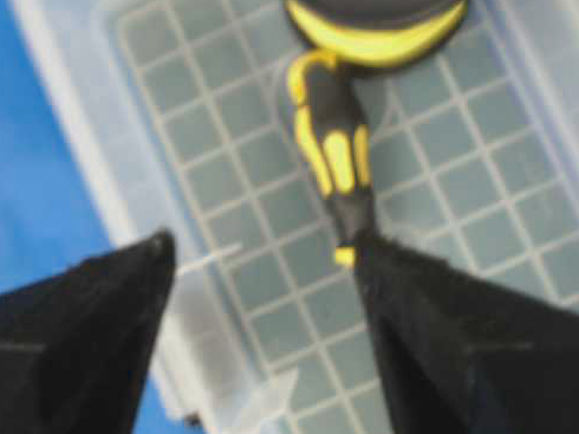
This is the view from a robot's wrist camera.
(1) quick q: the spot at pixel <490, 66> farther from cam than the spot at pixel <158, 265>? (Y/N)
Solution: Y.
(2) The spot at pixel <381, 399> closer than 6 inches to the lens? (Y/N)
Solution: N.
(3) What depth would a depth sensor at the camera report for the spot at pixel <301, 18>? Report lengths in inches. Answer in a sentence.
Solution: It's 11.8 inches away.
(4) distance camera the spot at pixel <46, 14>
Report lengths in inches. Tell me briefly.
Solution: Roughly 10.5 inches from the viewpoint.
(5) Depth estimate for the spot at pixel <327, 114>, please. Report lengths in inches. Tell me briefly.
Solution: Close to 11.7 inches.
